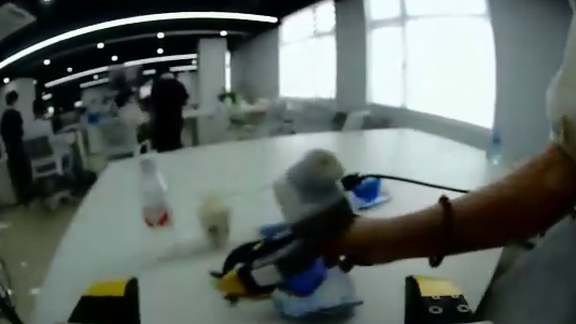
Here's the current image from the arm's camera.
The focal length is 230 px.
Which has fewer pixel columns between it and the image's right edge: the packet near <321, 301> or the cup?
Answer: the packet
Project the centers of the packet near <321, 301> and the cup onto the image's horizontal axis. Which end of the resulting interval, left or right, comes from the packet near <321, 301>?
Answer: right
